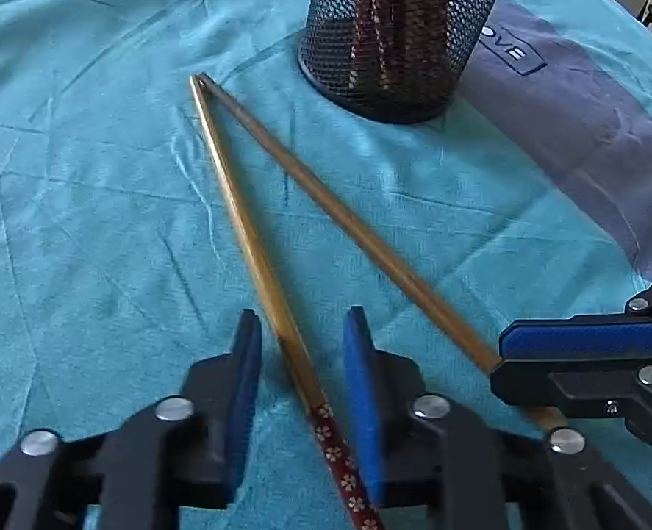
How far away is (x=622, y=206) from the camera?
0.649ft

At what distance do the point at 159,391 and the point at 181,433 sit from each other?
0.048m

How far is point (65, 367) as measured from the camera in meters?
0.114

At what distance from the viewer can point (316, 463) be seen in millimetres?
118

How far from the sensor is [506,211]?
0.179 meters

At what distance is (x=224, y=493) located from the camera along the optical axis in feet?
0.230

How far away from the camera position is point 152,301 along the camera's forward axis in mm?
131

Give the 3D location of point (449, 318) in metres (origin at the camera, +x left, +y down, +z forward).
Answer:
(-0.041, 0.018, 0.146)

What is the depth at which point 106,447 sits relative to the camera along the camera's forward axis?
0.070m

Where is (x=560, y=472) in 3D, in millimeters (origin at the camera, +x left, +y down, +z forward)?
(-39, 36, 62)

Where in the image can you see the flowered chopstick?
(288, 320)

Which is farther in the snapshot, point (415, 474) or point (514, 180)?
point (514, 180)

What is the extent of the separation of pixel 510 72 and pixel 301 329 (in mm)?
203

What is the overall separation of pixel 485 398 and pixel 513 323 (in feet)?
0.086

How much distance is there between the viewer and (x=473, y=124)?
0.666ft

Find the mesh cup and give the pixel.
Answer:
(407,4)

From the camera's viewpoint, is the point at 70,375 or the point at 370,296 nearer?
the point at 70,375

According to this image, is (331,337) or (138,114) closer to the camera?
(331,337)

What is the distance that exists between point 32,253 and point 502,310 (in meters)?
0.164
